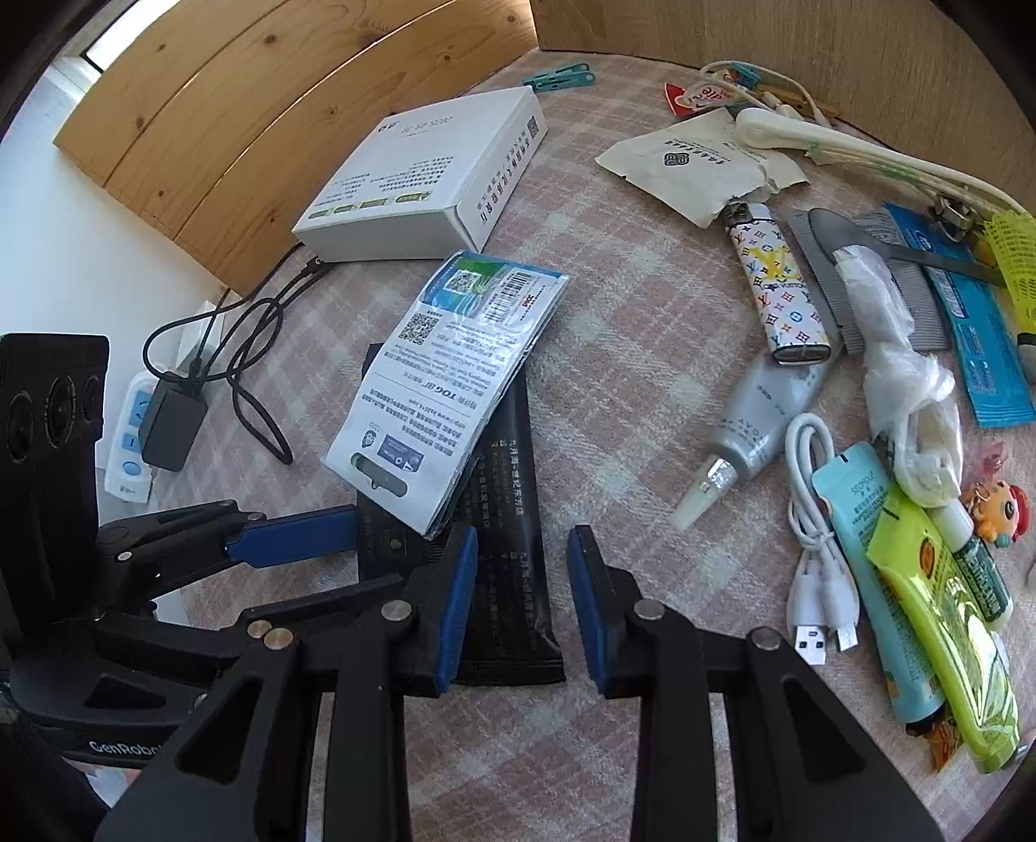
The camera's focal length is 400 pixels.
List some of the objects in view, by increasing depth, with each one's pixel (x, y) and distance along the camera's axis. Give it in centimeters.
white USB cable: [823, 595], 8.4 cm
patterned lighter: [794, 329], 10.1 cm
silver squeeze tube: [750, 432], 10.6 cm
black plastic packet: [510, 640], 11.5 cm
white plastic package: [408, 437], 13.4 cm
white cardboard box: [435, 180], 15.4 cm

